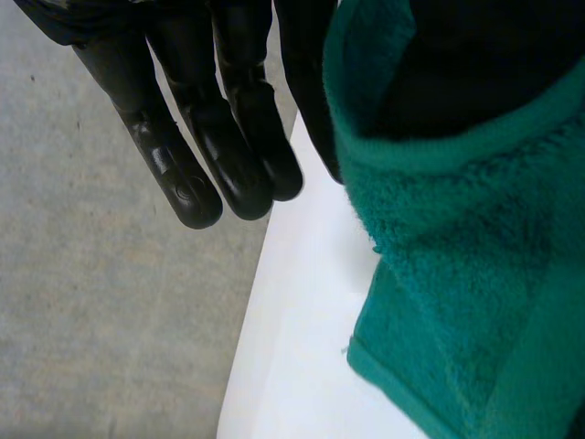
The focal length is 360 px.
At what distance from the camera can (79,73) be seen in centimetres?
42.8

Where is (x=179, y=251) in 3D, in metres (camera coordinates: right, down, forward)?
(-0.151, 0.038, 0.476)

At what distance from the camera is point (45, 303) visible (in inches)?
17.09

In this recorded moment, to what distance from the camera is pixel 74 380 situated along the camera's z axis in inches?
17.69

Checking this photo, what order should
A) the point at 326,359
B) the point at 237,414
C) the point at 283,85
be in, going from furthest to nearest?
the point at 283,85 → the point at 237,414 → the point at 326,359

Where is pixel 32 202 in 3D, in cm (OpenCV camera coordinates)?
(-31.1, -2.4, 42.3)

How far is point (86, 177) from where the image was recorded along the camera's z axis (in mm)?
438

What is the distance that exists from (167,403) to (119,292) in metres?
0.168

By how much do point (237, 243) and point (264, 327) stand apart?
0.134 metres

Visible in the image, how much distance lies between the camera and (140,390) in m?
0.473

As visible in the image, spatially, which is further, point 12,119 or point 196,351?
point 196,351

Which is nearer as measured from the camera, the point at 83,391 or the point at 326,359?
the point at 326,359

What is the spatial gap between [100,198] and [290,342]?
0.981 feet

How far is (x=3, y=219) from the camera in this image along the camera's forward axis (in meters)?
0.416

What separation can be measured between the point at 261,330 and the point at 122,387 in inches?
8.49

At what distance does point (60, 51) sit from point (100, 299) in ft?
0.995

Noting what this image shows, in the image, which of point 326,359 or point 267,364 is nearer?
point 326,359

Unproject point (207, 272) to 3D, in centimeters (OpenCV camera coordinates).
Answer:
(-11.7, 6.7, 48.8)

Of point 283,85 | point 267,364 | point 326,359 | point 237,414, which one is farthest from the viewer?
point 283,85

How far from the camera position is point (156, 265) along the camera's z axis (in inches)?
18.47

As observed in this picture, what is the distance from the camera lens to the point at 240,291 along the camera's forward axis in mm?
504

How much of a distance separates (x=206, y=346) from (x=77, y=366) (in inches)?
6.28

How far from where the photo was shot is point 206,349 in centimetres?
49.5
